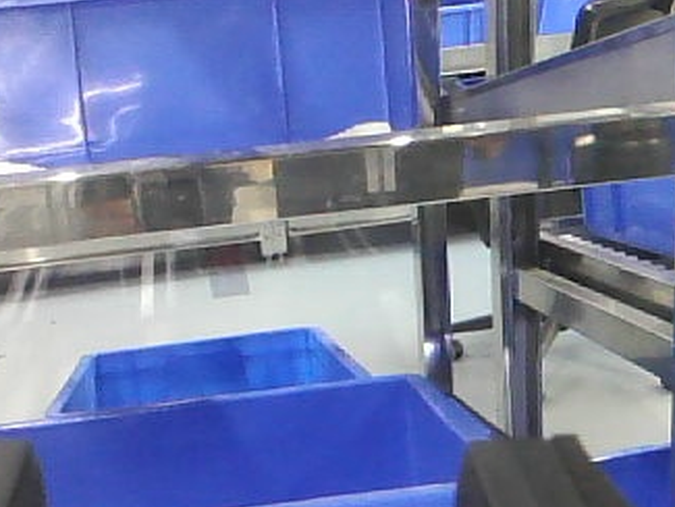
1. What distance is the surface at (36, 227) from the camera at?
553 mm
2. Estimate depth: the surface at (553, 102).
898 mm
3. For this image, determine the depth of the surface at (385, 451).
971 mm
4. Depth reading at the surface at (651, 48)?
731 mm
